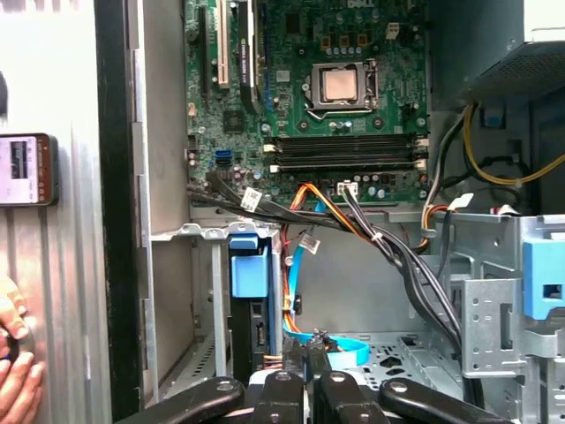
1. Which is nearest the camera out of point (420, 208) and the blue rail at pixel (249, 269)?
blue rail at pixel (249, 269)
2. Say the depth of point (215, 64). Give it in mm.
351
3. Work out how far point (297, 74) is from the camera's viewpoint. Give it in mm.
355
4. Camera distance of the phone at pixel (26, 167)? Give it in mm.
373
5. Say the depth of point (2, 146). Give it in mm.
375
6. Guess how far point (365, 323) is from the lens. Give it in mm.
378
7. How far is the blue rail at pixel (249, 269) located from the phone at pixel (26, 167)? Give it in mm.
310
